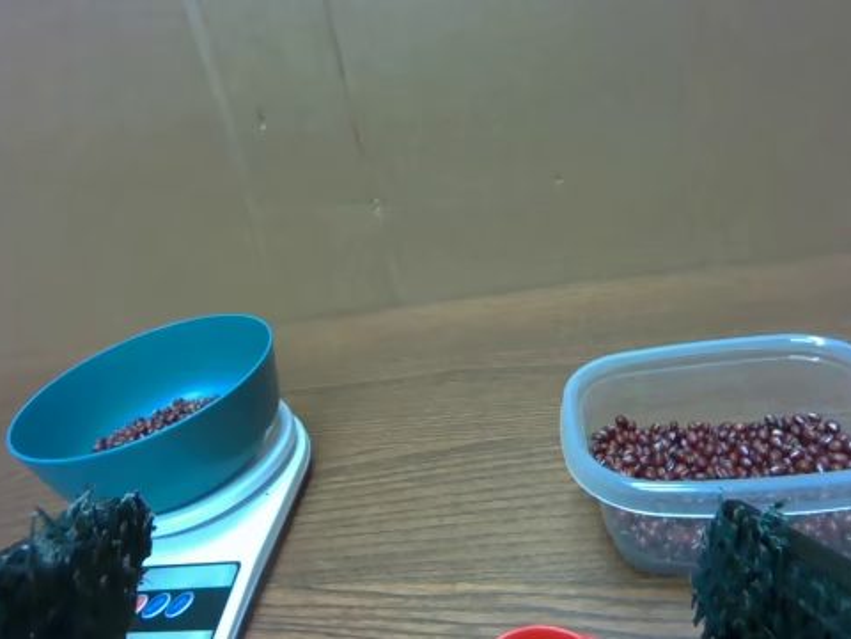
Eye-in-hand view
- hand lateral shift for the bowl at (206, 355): left 17.8 cm
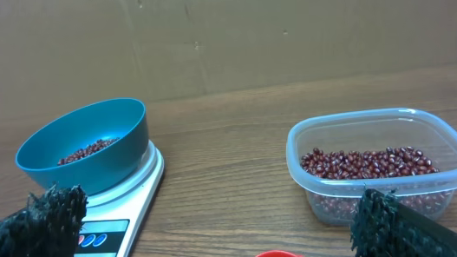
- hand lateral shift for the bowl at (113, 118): left 17.8 cm
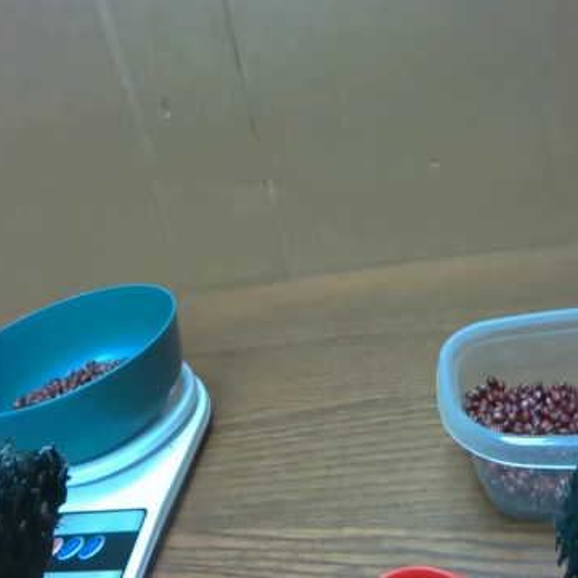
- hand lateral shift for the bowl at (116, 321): left 17.8 cm
